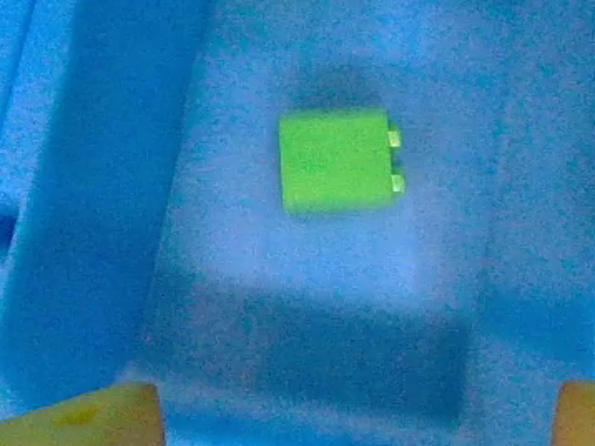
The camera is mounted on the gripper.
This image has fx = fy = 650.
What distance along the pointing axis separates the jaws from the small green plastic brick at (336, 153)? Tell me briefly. That'd be 13.7 cm.
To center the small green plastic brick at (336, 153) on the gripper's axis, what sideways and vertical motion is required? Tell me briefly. Shift 0.6 cm left and 2.2 cm down.
